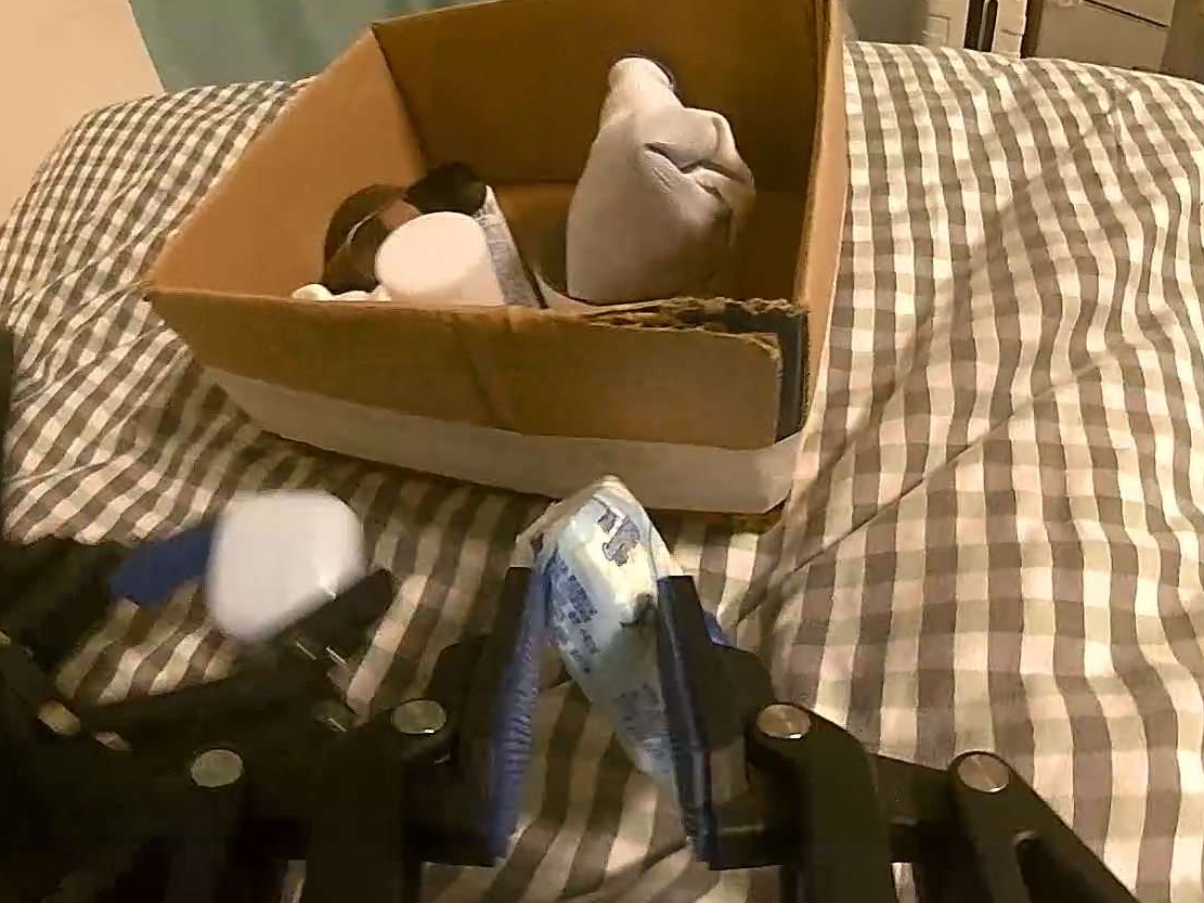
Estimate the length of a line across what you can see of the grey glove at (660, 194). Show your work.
Physical span ≈ 5.8 cm
Opposite edges: (584, 171), (745, 220)
Apparent span = √((745 - 584)² + (220 - 171)²) = 168 px
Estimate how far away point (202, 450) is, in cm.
26.2
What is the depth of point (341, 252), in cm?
27.3
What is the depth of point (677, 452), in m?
0.17
